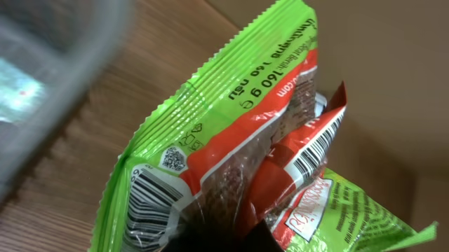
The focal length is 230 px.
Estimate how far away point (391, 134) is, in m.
0.745
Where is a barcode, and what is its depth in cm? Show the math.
Pixel: (153, 196)
Edges: (128, 208), (169, 215)
Size in pixels = sqrt((169 - 128)^2 + (215 - 208)^2) = 42 px
Real size ≈ 1.3 cm
Distance = focal length * real size / size in pixels = 230 * 1.3 / 42 = 7.1 cm
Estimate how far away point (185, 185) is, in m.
0.076
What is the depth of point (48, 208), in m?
0.357
